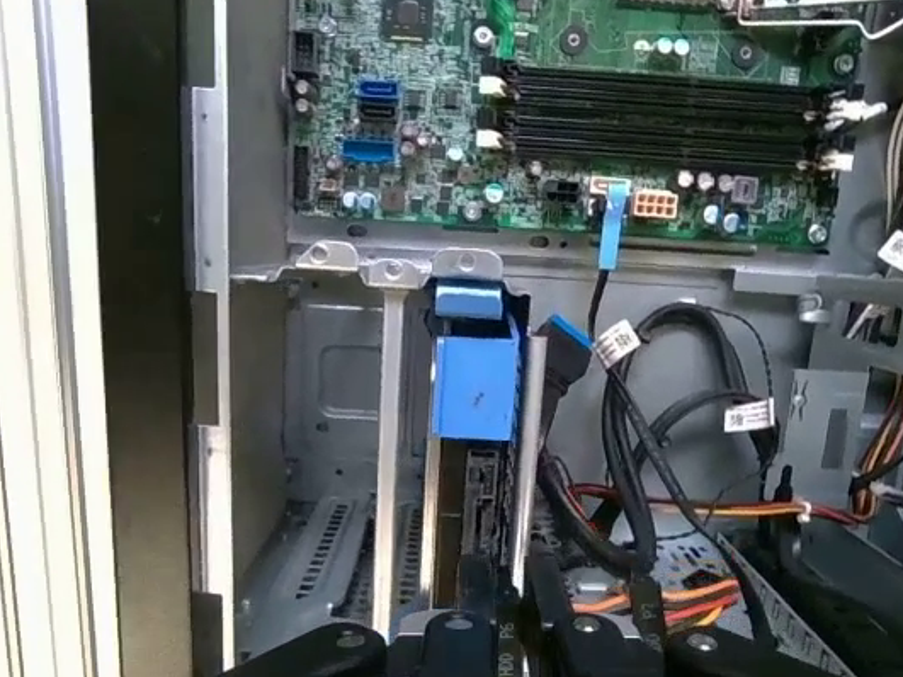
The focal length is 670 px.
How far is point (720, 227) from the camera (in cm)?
30.1
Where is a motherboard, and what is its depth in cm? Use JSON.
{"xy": [471, 104], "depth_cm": 29.2}
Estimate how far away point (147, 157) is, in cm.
14.5
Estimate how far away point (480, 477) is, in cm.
18.3
